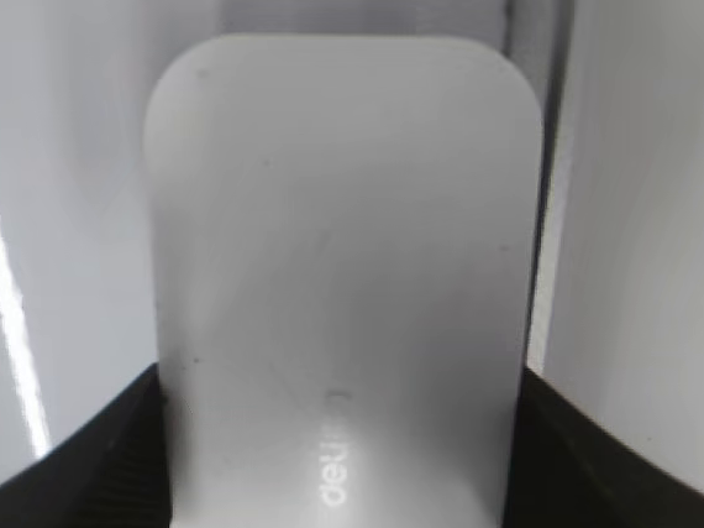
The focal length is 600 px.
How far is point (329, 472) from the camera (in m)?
0.11
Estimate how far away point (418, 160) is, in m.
0.09
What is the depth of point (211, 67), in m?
0.09
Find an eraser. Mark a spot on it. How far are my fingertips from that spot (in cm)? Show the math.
Where the fingertips would meet: pixel (334, 401), depth ≈ 12.1 cm
Eraser: pixel (337, 247), depth ≈ 9.8 cm
Forward = object depth - fingertip depth = 9.8 - 12.1 = -2.3 cm
Right of the fingertips ≈ 0.1 cm
Down from the fingertips ≈ -3.0 cm
Straight-line distance = √(forward² + right² + down²) = √((-2.3)² + 0.1² + (-3.0)²) = 3.8 cm
